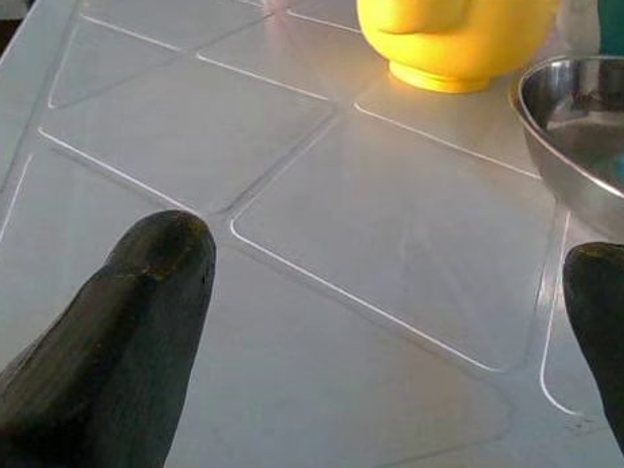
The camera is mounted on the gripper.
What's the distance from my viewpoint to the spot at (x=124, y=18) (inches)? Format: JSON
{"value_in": 14.1}
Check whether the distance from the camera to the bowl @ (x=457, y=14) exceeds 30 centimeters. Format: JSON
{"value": false}
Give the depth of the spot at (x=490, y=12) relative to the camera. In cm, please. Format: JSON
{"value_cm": 24.1}
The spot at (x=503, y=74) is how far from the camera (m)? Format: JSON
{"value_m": 0.273}
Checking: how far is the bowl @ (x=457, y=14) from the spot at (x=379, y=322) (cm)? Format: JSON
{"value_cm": 15.7}
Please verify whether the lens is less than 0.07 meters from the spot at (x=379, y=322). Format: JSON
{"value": false}
